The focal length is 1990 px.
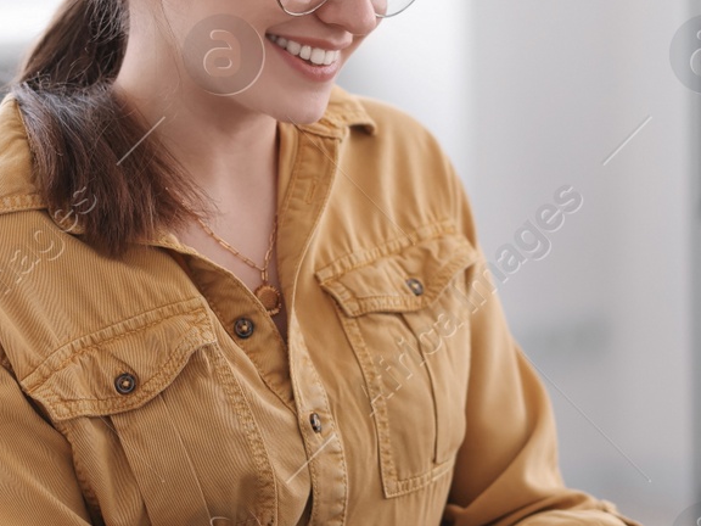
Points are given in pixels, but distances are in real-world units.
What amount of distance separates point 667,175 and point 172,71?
296 cm

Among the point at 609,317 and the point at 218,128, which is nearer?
the point at 218,128

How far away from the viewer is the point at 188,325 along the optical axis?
126 centimetres

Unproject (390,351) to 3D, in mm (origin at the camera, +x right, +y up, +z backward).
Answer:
(27, -60, -1359)

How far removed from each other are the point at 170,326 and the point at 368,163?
0.26 metres

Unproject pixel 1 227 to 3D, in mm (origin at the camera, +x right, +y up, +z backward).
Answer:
(-216, 22, -1252)

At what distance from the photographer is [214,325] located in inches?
50.1

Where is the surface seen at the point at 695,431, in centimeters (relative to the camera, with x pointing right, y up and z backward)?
(69, -34, -393)

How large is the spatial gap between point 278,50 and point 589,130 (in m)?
3.00

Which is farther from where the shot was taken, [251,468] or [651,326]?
[651,326]

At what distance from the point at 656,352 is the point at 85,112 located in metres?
3.08

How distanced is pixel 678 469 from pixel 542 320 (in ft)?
1.50

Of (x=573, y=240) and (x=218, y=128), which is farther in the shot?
(x=573, y=240)

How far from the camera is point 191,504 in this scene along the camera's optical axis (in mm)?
1253

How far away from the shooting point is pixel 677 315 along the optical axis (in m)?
4.22

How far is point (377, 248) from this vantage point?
1.40 m

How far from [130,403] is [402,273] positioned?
10.2 inches

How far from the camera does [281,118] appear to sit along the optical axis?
1315 millimetres

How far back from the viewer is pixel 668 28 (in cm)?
412

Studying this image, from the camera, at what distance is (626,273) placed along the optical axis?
4293mm

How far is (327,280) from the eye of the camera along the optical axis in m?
1.36
